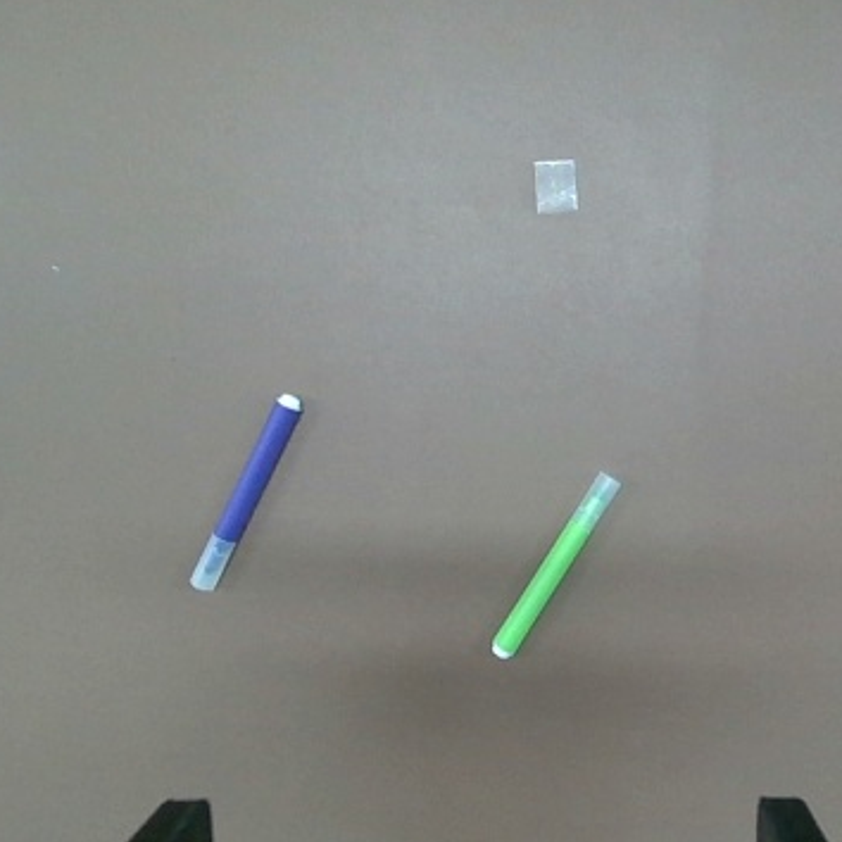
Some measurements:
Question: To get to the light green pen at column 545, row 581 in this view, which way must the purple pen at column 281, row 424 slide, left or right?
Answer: right

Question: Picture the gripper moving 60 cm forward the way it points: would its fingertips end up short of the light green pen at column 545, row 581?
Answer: no

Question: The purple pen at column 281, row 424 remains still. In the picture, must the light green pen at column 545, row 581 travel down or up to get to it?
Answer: up

